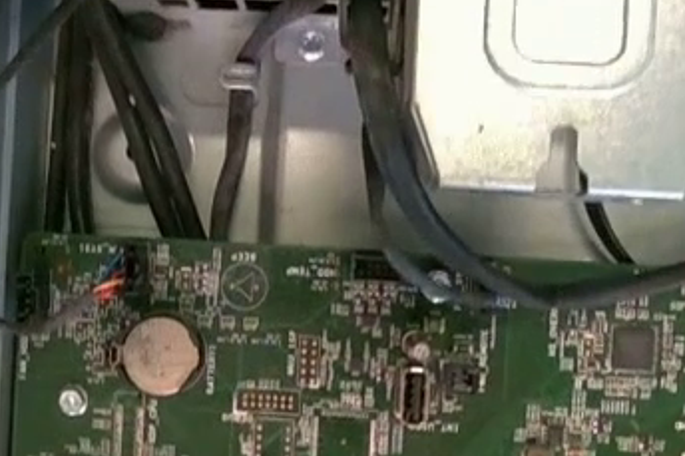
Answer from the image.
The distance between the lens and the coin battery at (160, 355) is 20 centimeters.
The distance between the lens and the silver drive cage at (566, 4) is 12 centimeters.
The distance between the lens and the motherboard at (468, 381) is 20 centimeters.
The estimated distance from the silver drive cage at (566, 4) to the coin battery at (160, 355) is 13 centimeters.
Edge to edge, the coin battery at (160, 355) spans 2 centimeters.
